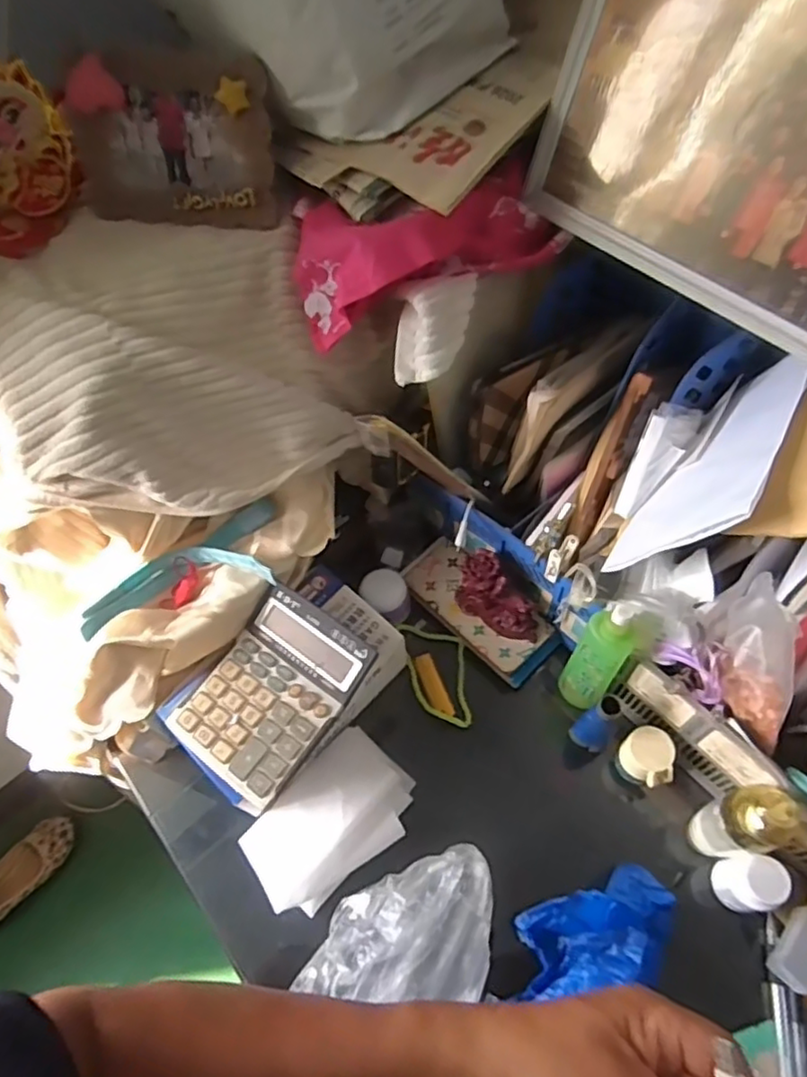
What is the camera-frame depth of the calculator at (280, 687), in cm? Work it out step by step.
Edges: (339, 623), (205, 772)
Physical size across the line of sight: about 18.9 cm
Apparent size = sqrt((339 - 205)^2 + (772 - 623)^2) = 200 px
Focal length: about 640 px
Distance from the camera = focal length * physical size / apparent size = 640 * 18.9 / 200 = 60.5 cm
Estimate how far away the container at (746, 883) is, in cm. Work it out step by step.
Edges: (710, 883), (792, 883)
Physical size across the line of sight: about 7.1 cm
Apparent size = 792 - 710 = 82 px
Distance from the camera = focal length * physical size / apparent size = 640 * 7.1 / 82 = 55.4 cm
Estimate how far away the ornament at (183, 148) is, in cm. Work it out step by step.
Edges: (68, 123), (271, 123)
Physical size across the line of sight: about 17.1 cm
Apparent size = 271 - 68 = 203 px
Distance from the camera = focal length * physical size / apparent size = 640 * 17.1 / 203 = 53.9 cm
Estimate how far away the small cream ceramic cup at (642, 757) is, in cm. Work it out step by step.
Edges: (647, 725), (647, 788)
Physical size across the line of sight: about 6.1 cm
Apparent size = 788 - 725 = 63 px
Distance from the camera = focal length * physical size / apparent size = 640 * 6.1 / 63 = 62.0 cm
